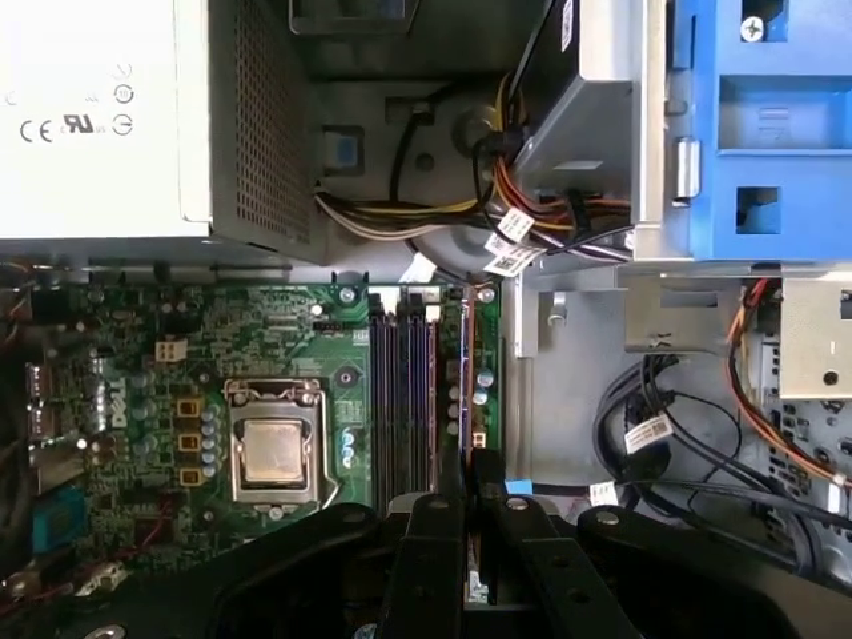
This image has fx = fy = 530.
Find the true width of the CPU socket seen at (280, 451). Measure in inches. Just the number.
1.9

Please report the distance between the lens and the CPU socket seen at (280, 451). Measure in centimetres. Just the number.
27.5

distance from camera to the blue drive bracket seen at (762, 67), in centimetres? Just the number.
11.7

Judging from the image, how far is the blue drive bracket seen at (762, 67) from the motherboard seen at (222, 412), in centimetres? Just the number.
26.4

